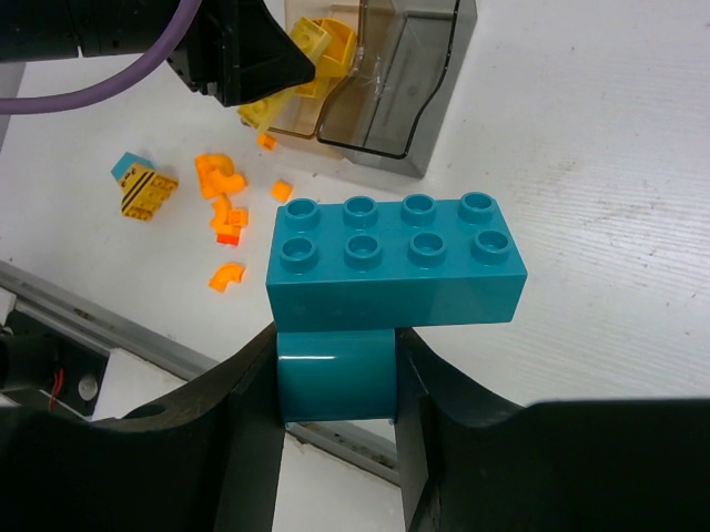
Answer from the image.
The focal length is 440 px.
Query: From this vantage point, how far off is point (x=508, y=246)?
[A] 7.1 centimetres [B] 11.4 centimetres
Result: B
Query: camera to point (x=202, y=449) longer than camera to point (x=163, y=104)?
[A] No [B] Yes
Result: A
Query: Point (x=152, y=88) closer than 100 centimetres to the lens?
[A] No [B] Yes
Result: B
